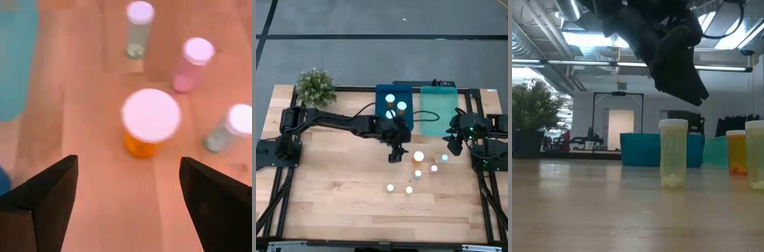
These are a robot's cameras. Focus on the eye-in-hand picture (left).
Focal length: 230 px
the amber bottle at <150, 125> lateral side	right
